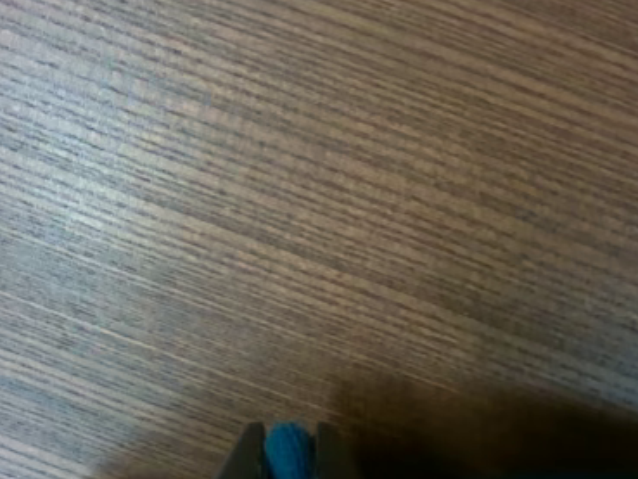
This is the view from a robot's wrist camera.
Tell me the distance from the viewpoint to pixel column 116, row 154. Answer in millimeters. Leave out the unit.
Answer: 138
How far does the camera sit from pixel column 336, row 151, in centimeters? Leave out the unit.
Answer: 13.9
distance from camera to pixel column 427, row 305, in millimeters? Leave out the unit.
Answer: 140
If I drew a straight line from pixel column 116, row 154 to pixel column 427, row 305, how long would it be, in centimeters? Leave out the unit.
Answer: 8.6
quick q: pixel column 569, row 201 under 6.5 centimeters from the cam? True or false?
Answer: false
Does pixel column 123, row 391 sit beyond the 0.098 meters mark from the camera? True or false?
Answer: true
